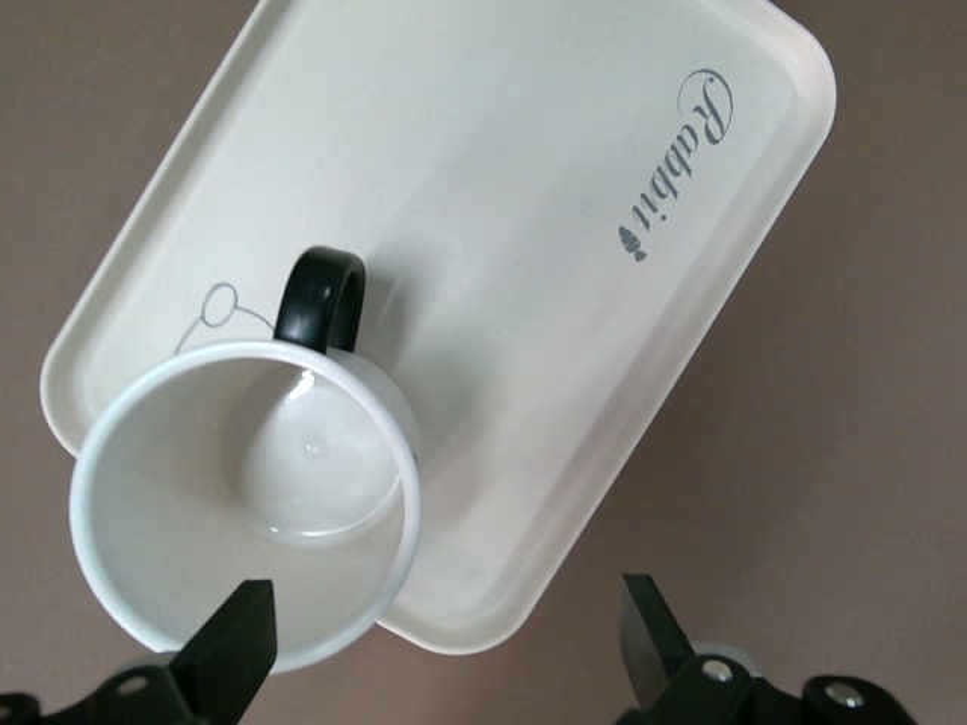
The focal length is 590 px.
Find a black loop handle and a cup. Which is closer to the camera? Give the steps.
Black loop handle: at (321, 310), depth ≈ 17.5 cm
Cup: at (253, 459), depth ≈ 24.4 cm
Comparison: 17.5 < 24.4
Closer to the camera: black loop handle
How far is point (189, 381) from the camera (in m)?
0.171
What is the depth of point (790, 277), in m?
0.261
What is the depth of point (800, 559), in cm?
27.1
